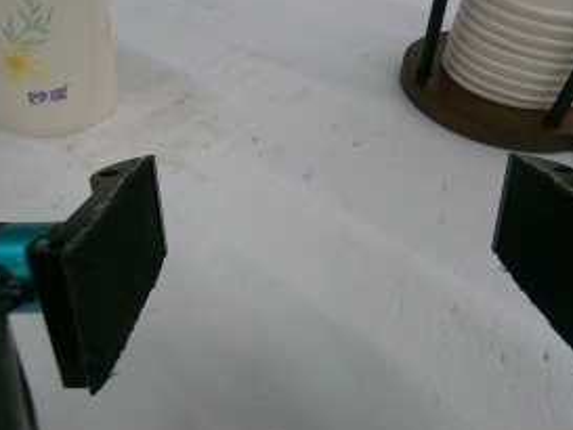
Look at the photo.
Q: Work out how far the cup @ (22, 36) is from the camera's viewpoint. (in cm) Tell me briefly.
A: Estimated at 16.2 centimeters.
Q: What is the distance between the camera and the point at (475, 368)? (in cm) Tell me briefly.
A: The camera is 13.1 centimeters from the point at (475, 368).
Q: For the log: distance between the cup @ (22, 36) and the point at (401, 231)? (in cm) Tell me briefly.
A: It comes to 15.4 centimeters.
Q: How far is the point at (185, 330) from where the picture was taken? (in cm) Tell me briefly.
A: I'd say 13.5 centimeters.
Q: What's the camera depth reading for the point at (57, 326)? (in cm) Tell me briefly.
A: It's about 7.0 centimeters away.
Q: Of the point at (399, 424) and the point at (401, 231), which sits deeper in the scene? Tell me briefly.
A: The point at (401, 231) is deeper.
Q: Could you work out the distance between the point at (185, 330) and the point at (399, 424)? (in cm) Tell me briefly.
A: I'd say 6.5 centimeters.
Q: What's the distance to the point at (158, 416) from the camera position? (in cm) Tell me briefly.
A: The depth is 11.8 centimeters.
